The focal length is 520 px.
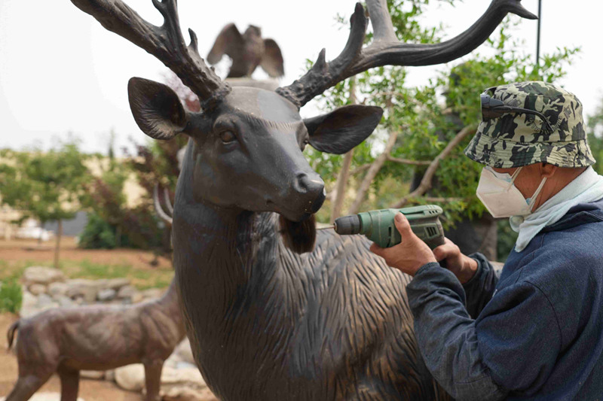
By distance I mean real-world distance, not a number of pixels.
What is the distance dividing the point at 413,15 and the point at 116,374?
5.97m

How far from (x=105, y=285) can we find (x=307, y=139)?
34.6ft

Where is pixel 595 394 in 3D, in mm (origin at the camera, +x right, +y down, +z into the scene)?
(797, 527, 1415)

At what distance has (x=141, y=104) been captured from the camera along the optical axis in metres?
2.04

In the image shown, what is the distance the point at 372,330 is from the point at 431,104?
106 inches

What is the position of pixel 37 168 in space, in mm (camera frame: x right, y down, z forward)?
(-7401, -887, 14641)

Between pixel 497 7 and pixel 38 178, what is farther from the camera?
pixel 38 178

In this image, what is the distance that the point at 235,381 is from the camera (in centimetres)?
217

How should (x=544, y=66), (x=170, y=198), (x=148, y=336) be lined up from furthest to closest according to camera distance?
(x=170, y=198), (x=148, y=336), (x=544, y=66)

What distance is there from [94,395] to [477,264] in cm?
614

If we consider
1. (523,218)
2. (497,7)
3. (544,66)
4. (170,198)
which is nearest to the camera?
(523,218)

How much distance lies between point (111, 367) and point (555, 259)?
5039 millimetres

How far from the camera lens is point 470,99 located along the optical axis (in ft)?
13.7

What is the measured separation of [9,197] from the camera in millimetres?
14758

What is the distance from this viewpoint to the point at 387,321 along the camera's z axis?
223 centimetres

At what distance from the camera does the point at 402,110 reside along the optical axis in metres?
4.34

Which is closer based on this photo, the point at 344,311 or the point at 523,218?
the point at 523,218

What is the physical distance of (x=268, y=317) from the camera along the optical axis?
2166 millimetres

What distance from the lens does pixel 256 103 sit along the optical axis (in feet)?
6.70

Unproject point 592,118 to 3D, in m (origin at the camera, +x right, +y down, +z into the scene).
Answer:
(8.74, -2.47, 15.73)

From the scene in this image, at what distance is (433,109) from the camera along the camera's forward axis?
4.41 metres

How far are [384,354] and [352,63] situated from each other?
1314 millimetres

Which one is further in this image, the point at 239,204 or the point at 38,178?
the point at 38,178
